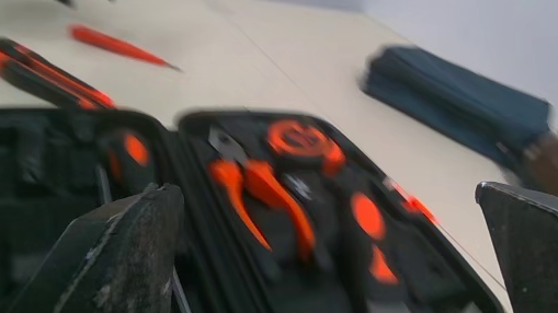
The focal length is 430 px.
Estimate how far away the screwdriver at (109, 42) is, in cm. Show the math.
True size ≈ 10.7 cm
Edges: (71, 30), (170, 63)
Size in the image = √((170 - 71)² + (63 - 30)²) = 104 px
Distance = focal length × true size / size in the image = 430 × 10.7 / 104 = 44.2 cm
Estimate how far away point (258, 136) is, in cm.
34.6
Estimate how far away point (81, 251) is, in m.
0.063
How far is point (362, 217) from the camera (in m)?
0.281
